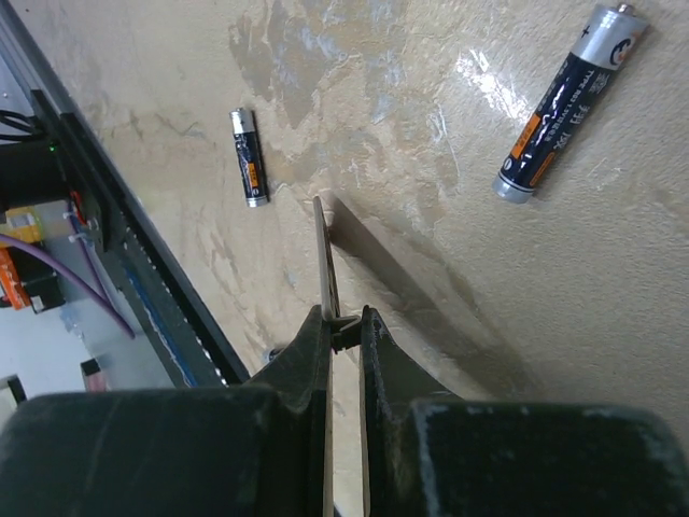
Q: Can you tell how far the spot at (205, 330) is from the camera? Roughly is fine. Reply in plain English.
A: The range from the camera to the spot at (205, 330) is 32 cm.
Q: How far away does the spot at (539, 486) sit from the point where this was shot? Roughly is fine. Reply in plain English.
A: The camera is separated from the spot at (539, 486) by 3 cm.
Q: Estimate how far the spot at (666, 382) lies from the spot at (319, 49) in the physical scene. Roughly is fine. Reply in plain English.
A: The spot at (319, 49) and the spot at (666, 382) are 14 cm apart.
Q: Estimate how far from the lens the spot at (287, 84) is. Roughly is fine. Reply in plain English.
A: Looking through the camera, the spot at (287, 84) is about 16 cm away.
Q: Of the spot at (277, 66) and the spot at (472, 369), which has the smaller depth? Reply in plain English.
A: Of the spot at (277, 66) and the spot at (472, 369), the camera is closer to the spot at (472, 369).
Q: Please give distance of the spot at (287, 84) from the spot at (472, 369). Roughly is fine. Reply in plain English.
A: A string stretched from the spot at (287, 84) to the spot at (472, 369) would measure 12 cm.
Q: How far is the spot at (666, 382) from where the picture was taken? Roughly is fine. Reply in plain English.
A: From where the picture was taken, the spot at (666, 382) is about 10 cm away.
